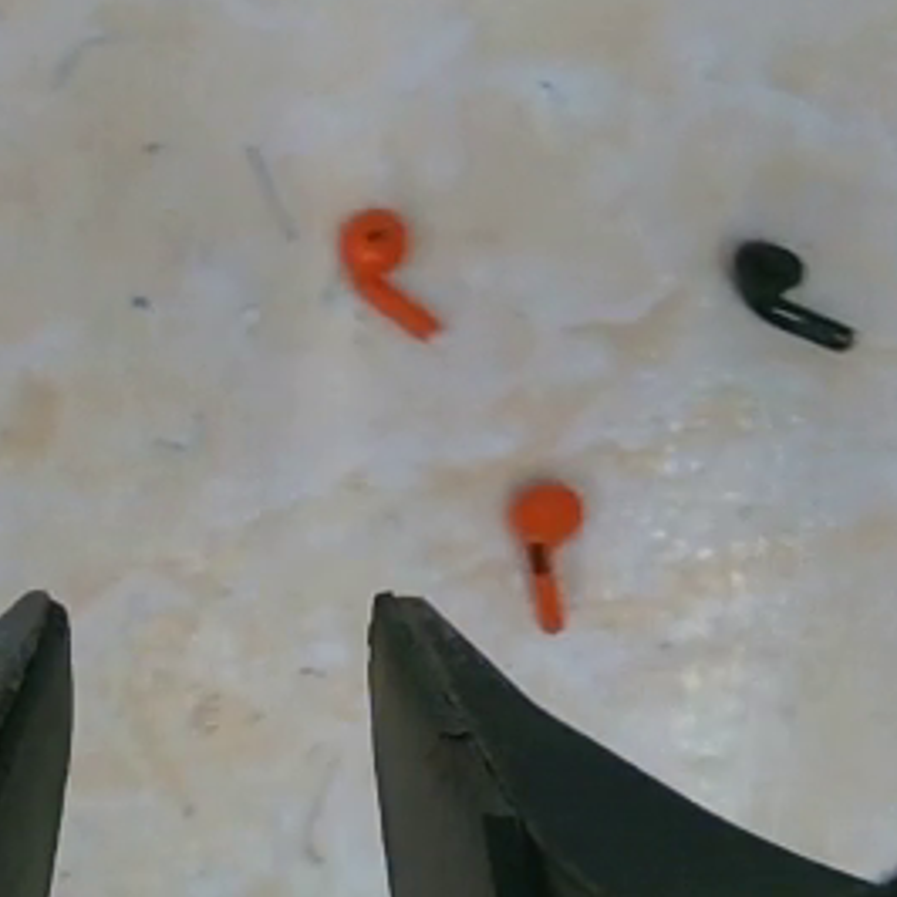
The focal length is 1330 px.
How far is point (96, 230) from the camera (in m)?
0.307
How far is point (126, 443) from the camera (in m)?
0.308
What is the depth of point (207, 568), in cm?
30.6
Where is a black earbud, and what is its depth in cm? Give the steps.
Pixel: (767, 271)
Edges: (739, 248), (839, 348)
Size in pixels = sqrt((839 - 739)^2 + (348 - 248)^2) = 141 px
Real size ≈ 3.1 cm
Distance from the camera = focal length * real size / size in pixels = 1330 * 3.1 / 141 = 29.2 cm
